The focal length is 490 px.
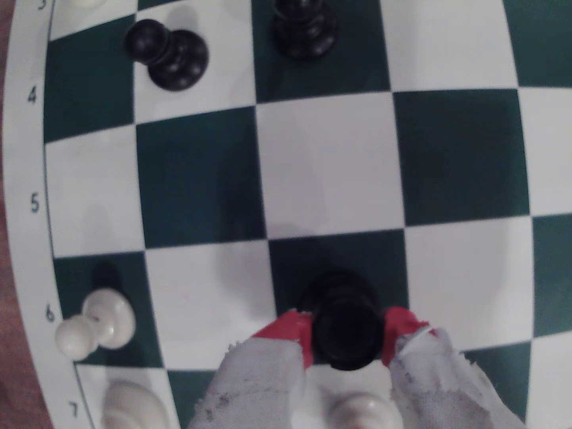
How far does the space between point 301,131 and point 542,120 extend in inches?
2.67

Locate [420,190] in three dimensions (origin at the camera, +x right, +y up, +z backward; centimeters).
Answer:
(3.5, 0.6, -12.5)

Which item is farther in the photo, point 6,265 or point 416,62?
point 6,265

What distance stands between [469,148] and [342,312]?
5.8 centimetres

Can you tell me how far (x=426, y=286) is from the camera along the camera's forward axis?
0.415 feet

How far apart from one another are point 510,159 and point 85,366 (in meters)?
0.145

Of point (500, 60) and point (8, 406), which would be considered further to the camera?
point (8, 406)

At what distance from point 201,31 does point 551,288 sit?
0.125 m

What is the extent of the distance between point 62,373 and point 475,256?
0.138 meters

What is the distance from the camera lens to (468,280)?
125 mm

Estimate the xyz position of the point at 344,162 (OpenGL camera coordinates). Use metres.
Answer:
(0.015, 0.014, -0.127)

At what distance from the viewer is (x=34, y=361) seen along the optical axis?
14.5 cm

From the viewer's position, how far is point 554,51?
11.7cm

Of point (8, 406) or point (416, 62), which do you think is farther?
point (8, 406)

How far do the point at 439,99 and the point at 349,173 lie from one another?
3.2 cm

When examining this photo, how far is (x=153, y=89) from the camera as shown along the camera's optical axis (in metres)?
0.133

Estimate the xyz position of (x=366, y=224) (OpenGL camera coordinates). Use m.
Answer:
(0.021, -0.003, -0.127)

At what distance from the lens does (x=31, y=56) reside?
0.138 m

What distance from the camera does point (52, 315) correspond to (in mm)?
142

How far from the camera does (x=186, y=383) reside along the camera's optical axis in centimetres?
13.7

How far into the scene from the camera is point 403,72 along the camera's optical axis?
124 mm
